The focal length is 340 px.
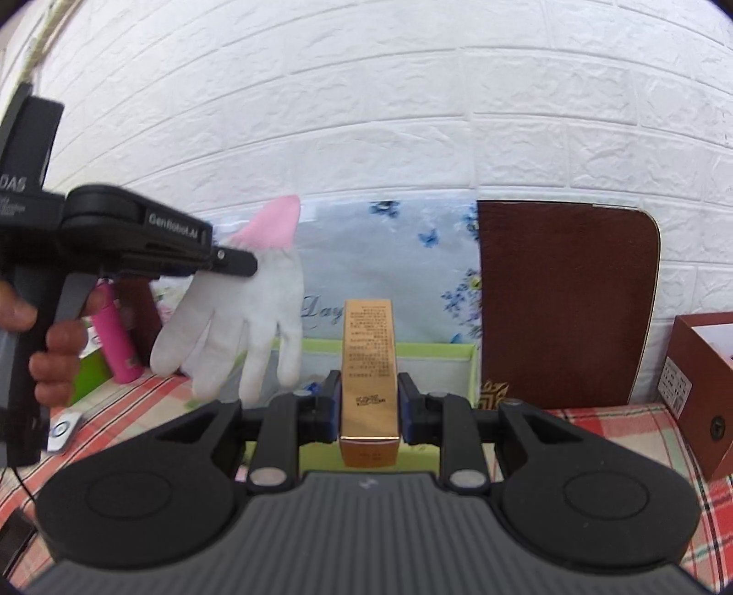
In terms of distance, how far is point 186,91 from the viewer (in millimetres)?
372

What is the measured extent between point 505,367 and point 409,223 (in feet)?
0.642

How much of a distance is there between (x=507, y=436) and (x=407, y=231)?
283mm

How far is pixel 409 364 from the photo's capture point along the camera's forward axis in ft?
1.255

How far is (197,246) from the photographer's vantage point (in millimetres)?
161

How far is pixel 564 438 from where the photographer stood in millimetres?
68

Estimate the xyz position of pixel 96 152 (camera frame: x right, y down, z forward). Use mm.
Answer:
(-526, -279, 461)

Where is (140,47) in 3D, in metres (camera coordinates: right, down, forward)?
(-0.382, -0.421, 0.360)

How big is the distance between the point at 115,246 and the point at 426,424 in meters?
0.154

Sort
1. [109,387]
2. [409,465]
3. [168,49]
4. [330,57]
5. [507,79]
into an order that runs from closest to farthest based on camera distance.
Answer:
[409,465] → [507,79] → [330,57] → [168,49] → [109,387]

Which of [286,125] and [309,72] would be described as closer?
[309,72]

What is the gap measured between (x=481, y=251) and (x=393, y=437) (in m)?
0.263

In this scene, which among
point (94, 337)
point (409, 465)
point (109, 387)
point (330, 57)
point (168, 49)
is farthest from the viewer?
point (94, 337)

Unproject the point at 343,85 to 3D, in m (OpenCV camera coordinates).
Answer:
(-0.026, -0.232, 0.325)

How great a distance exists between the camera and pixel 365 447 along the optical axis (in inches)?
4.30

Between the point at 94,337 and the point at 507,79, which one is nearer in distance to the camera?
the point at 507,79

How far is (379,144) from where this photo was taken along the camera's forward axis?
341mm

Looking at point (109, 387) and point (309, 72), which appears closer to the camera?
point (309, 72)

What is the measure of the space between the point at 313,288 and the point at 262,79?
0.270 m

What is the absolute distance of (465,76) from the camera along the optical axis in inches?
11.36

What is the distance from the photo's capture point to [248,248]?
238 millimetres

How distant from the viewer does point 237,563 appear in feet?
0.112

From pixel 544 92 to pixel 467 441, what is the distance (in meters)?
0.353
